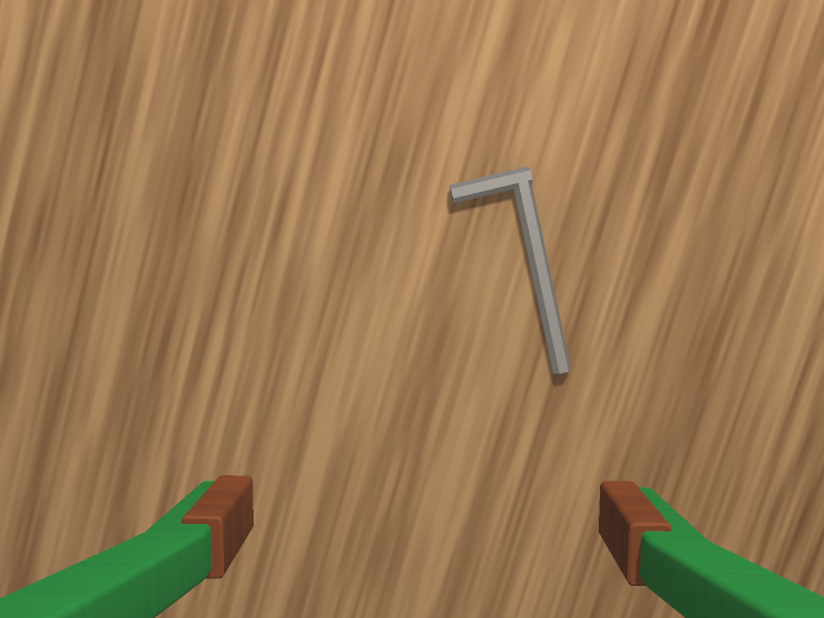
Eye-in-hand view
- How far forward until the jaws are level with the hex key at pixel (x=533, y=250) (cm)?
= 12.1
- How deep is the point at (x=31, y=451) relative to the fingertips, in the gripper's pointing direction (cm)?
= 12.3
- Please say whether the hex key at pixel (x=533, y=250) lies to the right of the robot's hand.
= yes
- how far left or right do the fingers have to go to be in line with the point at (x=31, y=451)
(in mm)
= left: 162
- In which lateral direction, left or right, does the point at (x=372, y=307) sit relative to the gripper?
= left
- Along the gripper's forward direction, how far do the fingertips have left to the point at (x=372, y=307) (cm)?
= 12.6
